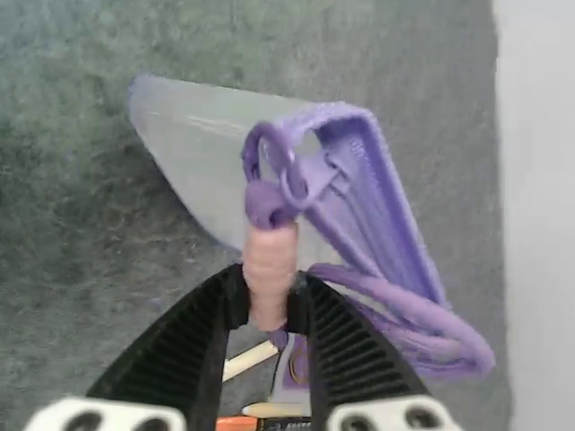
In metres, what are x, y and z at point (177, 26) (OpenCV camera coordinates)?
(-0.077, -0.134, 0.296)

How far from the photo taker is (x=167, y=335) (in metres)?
0.097

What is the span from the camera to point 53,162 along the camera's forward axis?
0.260 meters

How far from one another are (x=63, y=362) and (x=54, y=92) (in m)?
0.173

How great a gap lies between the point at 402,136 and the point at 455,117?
79 millimetres

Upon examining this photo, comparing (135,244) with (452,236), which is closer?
(135,244)

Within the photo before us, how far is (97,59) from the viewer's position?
10.61 inches

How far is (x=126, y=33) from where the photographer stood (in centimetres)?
27.8

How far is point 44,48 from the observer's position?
25.2 cm

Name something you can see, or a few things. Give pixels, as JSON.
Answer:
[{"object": "pouch", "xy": [202, 148]}]

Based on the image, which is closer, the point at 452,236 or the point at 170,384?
the point at 170,384

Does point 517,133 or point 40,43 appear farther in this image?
point 517,133

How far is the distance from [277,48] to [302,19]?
1.39 inches

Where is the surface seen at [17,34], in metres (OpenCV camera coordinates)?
(-0.159, -0.106, 0.243)

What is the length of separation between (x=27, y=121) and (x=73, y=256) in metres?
0.088

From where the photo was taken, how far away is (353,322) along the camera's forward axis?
0.341 feet

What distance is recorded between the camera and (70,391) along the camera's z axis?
0.269 m

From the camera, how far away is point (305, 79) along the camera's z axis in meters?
0.349
